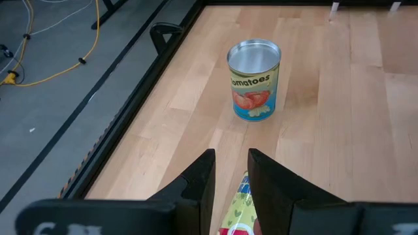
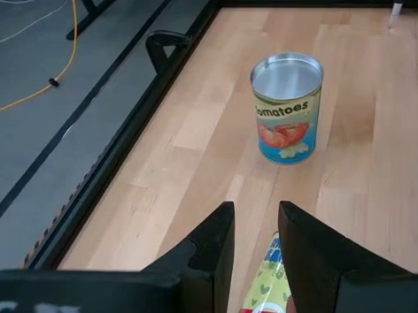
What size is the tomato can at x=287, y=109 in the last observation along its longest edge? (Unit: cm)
around 11.9 centimeters
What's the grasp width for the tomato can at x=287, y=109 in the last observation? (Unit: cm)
around 6.1 centimeters
